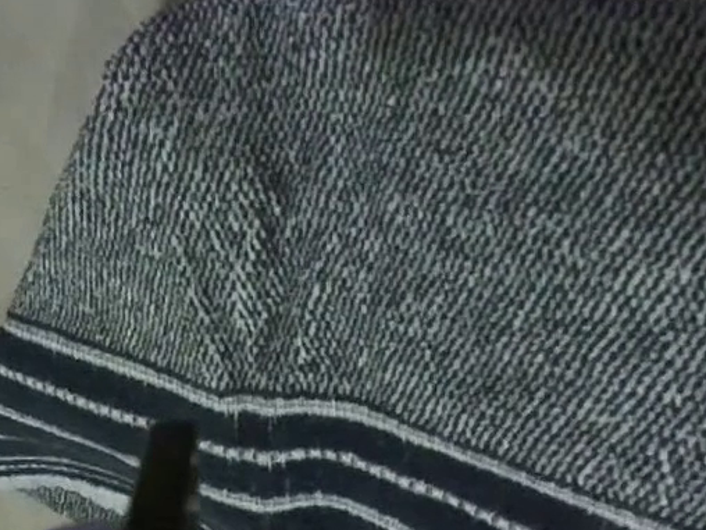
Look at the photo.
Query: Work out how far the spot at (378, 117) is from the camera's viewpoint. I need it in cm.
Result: 28.6cm
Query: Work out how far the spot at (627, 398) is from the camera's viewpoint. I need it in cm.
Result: 26.0cm
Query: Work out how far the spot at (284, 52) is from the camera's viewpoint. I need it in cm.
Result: 30.3cm
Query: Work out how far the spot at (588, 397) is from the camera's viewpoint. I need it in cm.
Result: 26.6cm
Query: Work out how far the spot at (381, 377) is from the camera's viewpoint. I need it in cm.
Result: 30.8cm
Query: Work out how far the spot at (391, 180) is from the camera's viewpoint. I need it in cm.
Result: 28.8cm
